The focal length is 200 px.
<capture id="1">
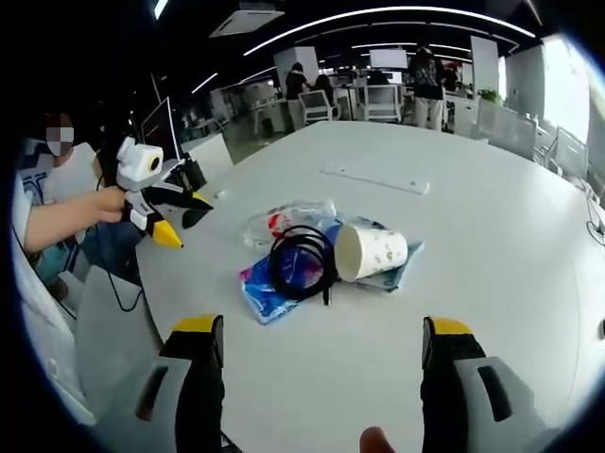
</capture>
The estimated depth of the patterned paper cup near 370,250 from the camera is 8.6 in.
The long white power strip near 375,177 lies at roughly 18.9 in from the camera.
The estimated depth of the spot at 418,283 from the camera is 10.1 in.
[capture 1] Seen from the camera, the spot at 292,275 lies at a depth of 11.6 in.
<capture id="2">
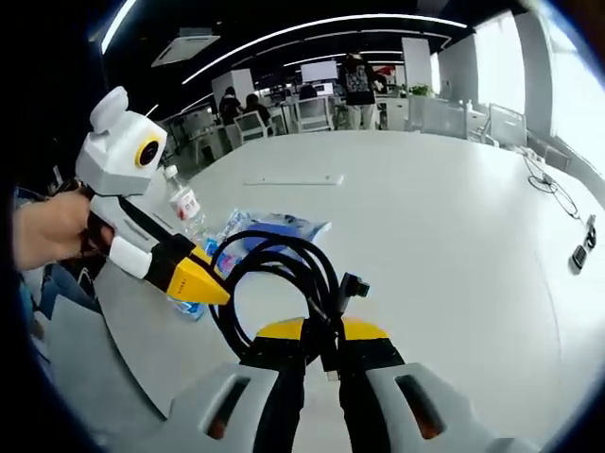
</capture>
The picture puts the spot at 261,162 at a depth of 28.0 in.
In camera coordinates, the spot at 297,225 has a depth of 13.9 in.
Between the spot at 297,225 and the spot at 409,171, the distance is 13.7 in.
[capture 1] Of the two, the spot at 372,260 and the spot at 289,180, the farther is the spot at 289,180.
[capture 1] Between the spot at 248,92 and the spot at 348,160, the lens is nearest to the spot at 348,160.
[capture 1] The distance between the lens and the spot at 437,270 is 10.4 in.
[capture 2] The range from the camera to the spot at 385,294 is 9.3 in.
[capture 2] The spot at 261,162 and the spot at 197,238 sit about 16.9 in from each other.
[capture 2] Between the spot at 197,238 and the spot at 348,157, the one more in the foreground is the spot at 197,238.
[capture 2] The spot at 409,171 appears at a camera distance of 19.0 in.
